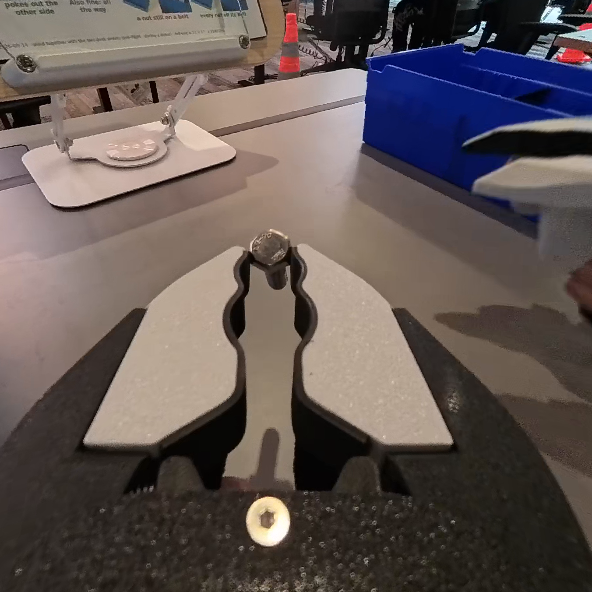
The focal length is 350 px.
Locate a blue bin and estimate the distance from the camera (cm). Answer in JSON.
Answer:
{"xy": [490, 110], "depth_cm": 34.9}

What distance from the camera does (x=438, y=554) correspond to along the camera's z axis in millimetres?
49

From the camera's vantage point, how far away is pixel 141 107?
542mm

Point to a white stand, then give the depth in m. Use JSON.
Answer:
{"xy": [126, 155], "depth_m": 0.402}

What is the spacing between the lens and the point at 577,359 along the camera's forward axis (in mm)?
261

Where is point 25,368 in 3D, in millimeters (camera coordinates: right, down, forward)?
(-174, 45, 217)

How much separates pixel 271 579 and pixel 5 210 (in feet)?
1.385

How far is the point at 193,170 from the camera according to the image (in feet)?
1.318

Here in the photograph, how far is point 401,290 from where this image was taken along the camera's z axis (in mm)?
295

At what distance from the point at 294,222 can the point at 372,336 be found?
276mm

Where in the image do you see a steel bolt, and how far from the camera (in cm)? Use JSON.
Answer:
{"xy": [270, 255], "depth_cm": 13.1}

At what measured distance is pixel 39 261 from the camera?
28.4cm

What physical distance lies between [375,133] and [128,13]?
1.040 ft

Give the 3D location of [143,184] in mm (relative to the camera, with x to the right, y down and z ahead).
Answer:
(-170, -126, 374)

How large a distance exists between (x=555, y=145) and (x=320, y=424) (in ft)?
0.763

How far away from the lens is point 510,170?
178mm

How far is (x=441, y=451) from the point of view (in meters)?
0.066
